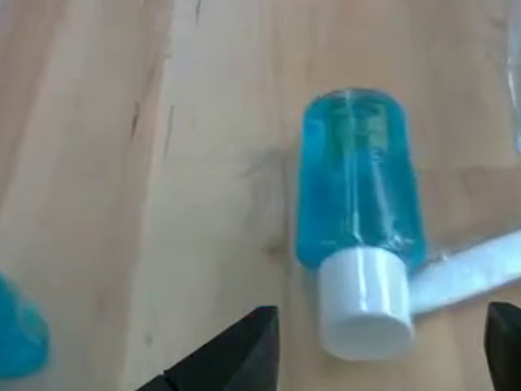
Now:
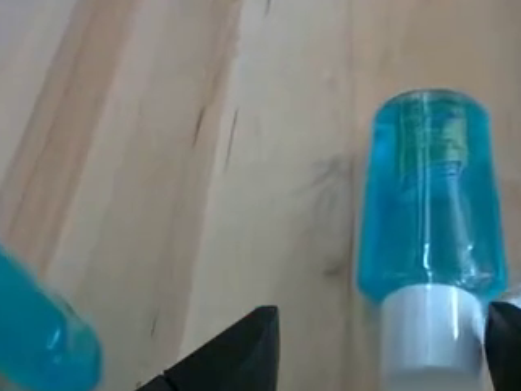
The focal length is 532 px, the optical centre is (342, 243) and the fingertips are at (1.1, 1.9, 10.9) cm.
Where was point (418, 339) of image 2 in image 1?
[353, 292]
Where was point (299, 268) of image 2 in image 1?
[240, 247]
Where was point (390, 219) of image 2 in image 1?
[322, 197]
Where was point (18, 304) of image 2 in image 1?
out of view
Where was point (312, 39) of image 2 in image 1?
[241, 44]
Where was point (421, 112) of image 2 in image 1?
[346, 108]
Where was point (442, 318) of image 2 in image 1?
[373, 275]
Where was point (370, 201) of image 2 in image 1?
[304, 183]
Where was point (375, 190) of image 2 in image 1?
[308, 173]
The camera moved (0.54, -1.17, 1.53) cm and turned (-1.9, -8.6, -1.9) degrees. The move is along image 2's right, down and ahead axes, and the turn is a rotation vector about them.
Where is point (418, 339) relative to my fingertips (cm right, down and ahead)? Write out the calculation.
Same point in image 1: (353, 292)
Lens distortion: small
With the camera's turn undone = (353, 292) rotated by (1.9, 8.6, 1.9) degrees = (432, 276)
Shift in y = 276 - 339 = -63 px
Pixels from centre = 276 - 243 = 33 px
Depth = (focal length * move down - pixels from centre * move ahead) / shift = (532 * (-1.17) - 33 * 1.53) / (-63) = (-622.44 - 50.49) / (-63) = -672.93 / (-63) = 10.7 cm
Right of the camera = (x - centre x) * depth / focal length = (418 - 342) * 10.7 / 532 = 1.5 cm
Down from the camera = (y - centre y) * depth / focal length = (339 - 243) * 10.7 / 532 = 1.9 cm
Offset = (right, down, depth) - fingertips = (1.5, 1.9, 10.7) - (1.1, 1.9, 10.9) = (0.4, 0.0, -0.2) cm
Would the fingertips close on that exact spot? yes
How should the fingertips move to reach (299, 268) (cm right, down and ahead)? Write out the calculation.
Same point in image 1: (240, 247)
Lens distortion: small
With the camera's turn undone = (240, 247) rotated by (1.9, 8.6, 1.9) degrees = (321, 227)
Shift in y = 227 - 268 = -41 px
Pixels from centre = 227 - 243 = -16 px
Depth = (focal length * move down - pixels from centre * move ahead) / shift = (532 * (-1.17) - (-16) * 1.53) / (-41) = (-622.44 - (-24.48)) / (-41) = -597.96 / (-41) = 14.6 cm
Right of the camera = (x - centre x) * depth / focal length = (299 - 342) * 14.6 / 532 = -1.2 cm
Down from the camera = (y - centre y) * depth / focal length = (268 - 243) * 14.6 / 532 = 0.7 cm
Offset = (right, down, depth) - fingertips = (-1.2, 0.7, 14.6) - (1.1, 1.9, 10.9) = (-2.3, -1.2, 3.7) cm
Would the fingertips close on that exact spot? no
